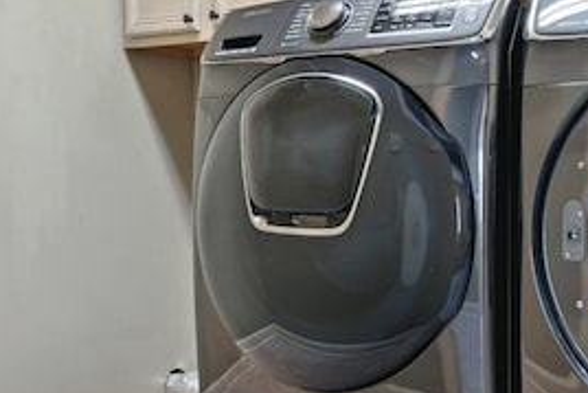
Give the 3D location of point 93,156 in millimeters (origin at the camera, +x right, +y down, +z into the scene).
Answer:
(-624, -135, 2546)

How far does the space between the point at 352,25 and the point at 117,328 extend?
64.7 inches

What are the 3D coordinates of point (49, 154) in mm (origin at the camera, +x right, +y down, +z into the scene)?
(-722, -135, 2435)

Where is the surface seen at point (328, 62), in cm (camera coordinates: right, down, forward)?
(7, -25, 137)

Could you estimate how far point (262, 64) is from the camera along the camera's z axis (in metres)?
1.49

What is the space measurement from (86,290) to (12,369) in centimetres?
31

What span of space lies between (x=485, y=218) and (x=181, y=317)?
1880mm

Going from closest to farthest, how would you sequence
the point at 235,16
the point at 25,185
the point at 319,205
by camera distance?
the point at 319,205, the point at 235,16, the point at 25,185

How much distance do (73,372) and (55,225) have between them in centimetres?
47

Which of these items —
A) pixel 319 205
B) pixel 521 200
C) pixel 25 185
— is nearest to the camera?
pixel 521 200

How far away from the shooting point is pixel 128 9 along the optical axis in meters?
2.55

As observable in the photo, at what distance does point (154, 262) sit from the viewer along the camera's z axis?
2760 mm

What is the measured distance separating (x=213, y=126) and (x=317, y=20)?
0.32m

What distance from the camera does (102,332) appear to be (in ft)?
8.58

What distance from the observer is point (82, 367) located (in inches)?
101

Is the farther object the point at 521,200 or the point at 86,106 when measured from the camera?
the point at 86,106

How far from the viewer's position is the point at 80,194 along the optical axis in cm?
252

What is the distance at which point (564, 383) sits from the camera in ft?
3.55

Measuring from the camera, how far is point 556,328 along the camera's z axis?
109 centimetres

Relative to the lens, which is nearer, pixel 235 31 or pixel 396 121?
pixel 396 121

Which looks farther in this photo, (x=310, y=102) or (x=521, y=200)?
(x=310, y=102)

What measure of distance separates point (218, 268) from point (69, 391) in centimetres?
122

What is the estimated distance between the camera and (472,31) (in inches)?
46.5
